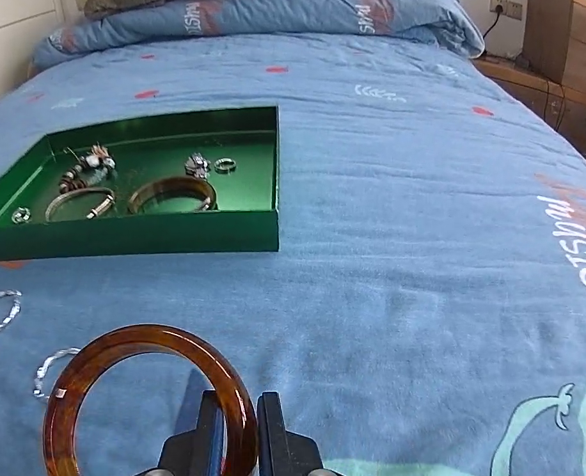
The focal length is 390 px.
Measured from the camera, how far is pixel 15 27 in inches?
48.56

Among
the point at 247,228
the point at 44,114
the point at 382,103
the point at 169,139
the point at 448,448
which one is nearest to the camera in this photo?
the point at 448,448

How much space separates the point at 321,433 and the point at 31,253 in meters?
0.262

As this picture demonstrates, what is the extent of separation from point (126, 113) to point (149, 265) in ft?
1.264

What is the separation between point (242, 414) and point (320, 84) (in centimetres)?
62.5

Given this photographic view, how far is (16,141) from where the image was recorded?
51.8cm

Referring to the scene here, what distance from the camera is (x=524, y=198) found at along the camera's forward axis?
0.359 meters

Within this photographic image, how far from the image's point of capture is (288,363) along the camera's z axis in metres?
0.204

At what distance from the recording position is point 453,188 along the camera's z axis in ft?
1.186

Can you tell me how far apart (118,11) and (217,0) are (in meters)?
0.353

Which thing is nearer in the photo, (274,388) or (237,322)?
(274,388)

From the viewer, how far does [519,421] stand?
0.171m

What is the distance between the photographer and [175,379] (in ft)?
0.634

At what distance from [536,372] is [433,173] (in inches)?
9.28

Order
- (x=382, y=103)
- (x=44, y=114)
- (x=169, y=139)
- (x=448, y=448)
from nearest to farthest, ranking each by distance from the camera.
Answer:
(x=448, y=448) < (x=169, y=139) < (x=382, y=103) < (x=44, y=114)

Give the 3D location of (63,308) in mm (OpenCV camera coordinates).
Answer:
(-156, 44, 232)

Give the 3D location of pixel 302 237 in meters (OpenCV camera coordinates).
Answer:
(0.007, -0.001, 0.290)

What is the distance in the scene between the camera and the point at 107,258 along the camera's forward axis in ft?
0.887

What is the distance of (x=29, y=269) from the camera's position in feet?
0.864

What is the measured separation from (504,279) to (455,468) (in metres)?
0.152

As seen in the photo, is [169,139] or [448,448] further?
[169,139]

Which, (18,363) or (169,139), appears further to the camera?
(169,139)

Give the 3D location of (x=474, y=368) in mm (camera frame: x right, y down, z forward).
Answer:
(107, 70, 201)
